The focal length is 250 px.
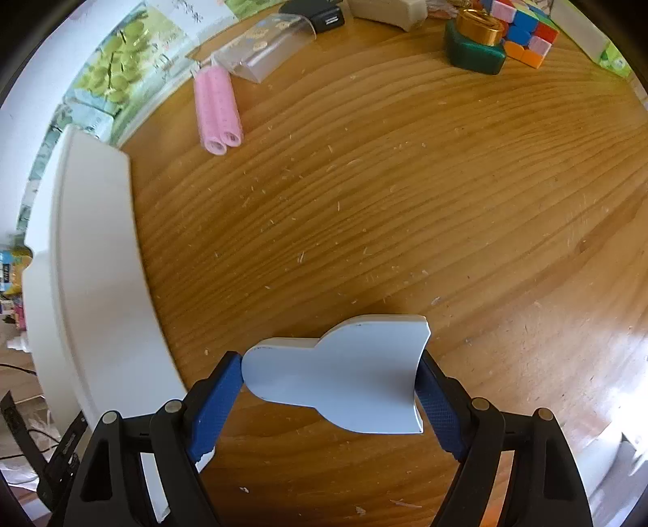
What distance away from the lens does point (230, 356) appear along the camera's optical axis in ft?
0.352

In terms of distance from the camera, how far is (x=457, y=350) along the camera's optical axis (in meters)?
0.113

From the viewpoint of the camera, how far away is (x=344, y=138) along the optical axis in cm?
12.2

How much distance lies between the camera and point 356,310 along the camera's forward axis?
125 mm

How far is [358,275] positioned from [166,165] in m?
0.173

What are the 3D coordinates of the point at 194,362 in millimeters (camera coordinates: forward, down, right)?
(150, 53, -93)

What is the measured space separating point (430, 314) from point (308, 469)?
0.128 meters

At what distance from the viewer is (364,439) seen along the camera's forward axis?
126 mm

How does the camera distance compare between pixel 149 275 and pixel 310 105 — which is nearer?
pixel 310 105

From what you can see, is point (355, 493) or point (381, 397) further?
point (355, 493)

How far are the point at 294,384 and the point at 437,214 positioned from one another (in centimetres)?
10.9

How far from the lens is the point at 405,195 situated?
0.384 ft

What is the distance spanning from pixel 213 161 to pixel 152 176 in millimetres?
71

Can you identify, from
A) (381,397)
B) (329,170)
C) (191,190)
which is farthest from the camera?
(191,190)

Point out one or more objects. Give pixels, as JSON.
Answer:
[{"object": "clear box", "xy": [265, 48]}, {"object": "colour cube", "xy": [526, 32]}, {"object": "dark green block", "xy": [474, 53]}]

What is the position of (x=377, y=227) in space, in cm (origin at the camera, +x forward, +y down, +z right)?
(12.1, -2.9, 2.5)

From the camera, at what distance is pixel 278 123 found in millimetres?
131

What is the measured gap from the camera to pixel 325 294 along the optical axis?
0.128 metres
